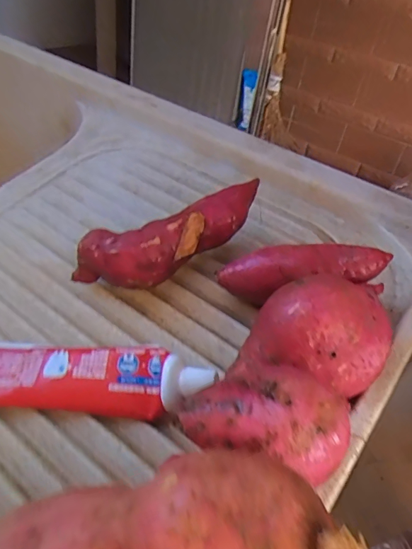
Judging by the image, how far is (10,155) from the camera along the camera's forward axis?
61.9 centimetres

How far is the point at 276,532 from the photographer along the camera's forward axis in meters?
0.10

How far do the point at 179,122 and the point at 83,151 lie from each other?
9.4 cm

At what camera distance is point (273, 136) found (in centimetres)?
182.9

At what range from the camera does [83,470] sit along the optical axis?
0.22 meters

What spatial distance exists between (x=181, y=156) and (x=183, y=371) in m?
0.22

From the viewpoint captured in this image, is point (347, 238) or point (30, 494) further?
point (347, 238)

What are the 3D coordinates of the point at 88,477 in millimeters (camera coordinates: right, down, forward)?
(-60, 105, 215)

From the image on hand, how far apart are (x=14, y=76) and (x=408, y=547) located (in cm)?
59.8

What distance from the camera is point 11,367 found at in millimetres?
245

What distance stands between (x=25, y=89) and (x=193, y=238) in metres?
0.38

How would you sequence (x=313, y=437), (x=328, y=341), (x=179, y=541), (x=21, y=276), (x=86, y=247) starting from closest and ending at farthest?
(x=179, y=541), (x=313, y=437), (x=328, y=341), (x=86, y=247), (x=21, y=276)

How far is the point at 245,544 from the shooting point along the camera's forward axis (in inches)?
3.96

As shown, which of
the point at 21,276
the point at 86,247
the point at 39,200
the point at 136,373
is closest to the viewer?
the point at 136,373

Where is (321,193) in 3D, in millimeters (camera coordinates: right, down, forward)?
(91, -64, 330)

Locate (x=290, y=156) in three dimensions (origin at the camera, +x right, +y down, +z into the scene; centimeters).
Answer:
(6.9, -9.7, 34.2)

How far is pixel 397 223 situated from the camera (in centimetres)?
29.8

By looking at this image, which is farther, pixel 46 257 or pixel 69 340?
pixel 46 257

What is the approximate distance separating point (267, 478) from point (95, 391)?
0.14m

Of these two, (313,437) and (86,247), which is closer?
(313,437)

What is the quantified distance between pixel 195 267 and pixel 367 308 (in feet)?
0.41

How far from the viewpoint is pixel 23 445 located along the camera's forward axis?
227 millimetres

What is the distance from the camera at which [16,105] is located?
54.8cm
